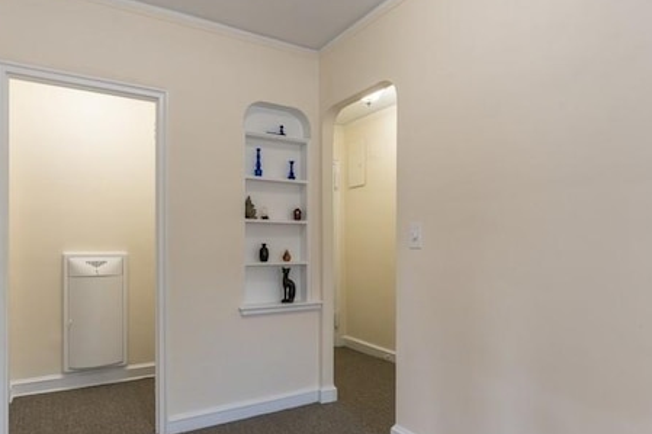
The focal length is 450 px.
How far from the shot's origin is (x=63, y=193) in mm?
3717

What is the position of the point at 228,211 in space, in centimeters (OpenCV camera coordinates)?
(-64, -3, 300)

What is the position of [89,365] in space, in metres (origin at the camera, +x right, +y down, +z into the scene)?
(-1.91, 1.20, 3.61)

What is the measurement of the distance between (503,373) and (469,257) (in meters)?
0.56

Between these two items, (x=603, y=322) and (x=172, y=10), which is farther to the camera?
(x=172, y=10)

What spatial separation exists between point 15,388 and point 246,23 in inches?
126

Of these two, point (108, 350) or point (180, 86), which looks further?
point (108, 350)

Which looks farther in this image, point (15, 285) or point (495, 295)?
point (15, 285)

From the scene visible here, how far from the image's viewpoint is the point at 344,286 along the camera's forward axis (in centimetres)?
515

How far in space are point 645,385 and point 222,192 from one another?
2.43 meters

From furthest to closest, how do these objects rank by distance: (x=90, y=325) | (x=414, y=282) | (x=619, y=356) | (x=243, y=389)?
(x=90, y=325) > (x=243, y=389) > (x=414, y=282) > (x=619, y=356)

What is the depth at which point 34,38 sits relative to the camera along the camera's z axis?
98.6 inches

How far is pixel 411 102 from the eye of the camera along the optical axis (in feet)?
8.44

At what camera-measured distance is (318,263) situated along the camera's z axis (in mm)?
3350

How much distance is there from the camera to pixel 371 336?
475 cm

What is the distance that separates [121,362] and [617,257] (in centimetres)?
369

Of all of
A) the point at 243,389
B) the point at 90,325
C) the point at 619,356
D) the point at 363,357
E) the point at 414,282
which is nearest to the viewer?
the point at 619,356

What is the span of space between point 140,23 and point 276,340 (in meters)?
2.20

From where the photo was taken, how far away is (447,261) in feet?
7.55

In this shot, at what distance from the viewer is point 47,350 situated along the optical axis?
3.57 m

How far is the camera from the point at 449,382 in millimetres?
2258

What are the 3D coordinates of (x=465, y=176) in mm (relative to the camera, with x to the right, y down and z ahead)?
(689, -196, 2232)

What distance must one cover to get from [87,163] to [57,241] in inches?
27.1
